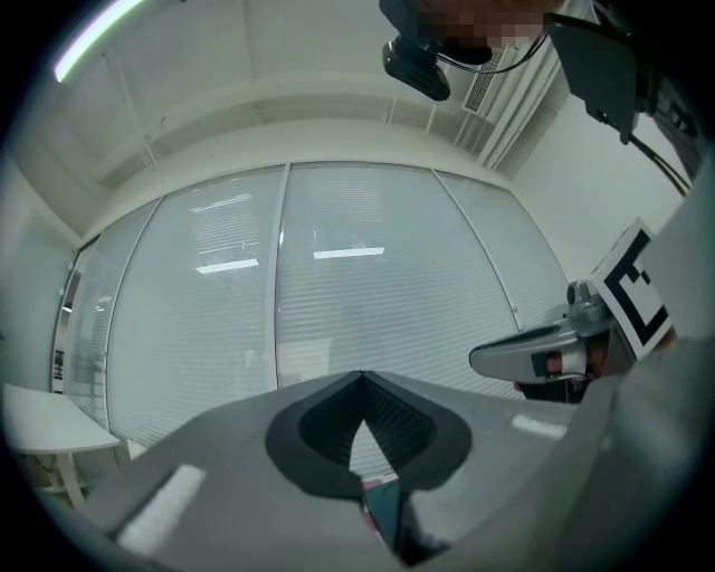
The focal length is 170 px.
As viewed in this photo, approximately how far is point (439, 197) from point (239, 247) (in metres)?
1.141

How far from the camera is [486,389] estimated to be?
507 millimetres

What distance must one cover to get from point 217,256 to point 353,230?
0.610 metres

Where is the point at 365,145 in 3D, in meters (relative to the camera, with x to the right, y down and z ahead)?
(0.051, -1.116, 1.111)

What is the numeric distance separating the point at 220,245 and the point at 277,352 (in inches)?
21.44

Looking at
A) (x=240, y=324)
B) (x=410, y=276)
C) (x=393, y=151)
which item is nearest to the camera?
(x=240, y=324)

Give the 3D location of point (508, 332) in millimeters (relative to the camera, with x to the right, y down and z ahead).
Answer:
(693, 216, 616)

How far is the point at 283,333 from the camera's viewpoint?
519 mm

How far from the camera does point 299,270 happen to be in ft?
2.026

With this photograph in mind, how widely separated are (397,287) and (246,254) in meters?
0.627

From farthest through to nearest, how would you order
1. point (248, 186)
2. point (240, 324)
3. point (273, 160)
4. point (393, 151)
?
point (393, 151) > point (273, 160) > point (248, 186) > point (240, 324)

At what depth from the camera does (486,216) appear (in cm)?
95.0

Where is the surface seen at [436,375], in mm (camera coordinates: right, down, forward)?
(268, 315, 518)

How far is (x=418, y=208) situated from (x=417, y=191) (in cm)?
16.9

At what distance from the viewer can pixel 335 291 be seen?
1.977ft

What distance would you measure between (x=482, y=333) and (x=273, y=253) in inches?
36.35

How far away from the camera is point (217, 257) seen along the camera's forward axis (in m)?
0.589

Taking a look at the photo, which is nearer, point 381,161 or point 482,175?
point 381,161

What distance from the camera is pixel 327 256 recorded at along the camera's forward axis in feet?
2.160

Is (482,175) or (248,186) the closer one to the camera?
(248,186)

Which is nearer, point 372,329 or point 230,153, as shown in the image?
point 372,329

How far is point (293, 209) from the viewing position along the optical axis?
0.744 m

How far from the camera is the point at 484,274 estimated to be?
72.9cm
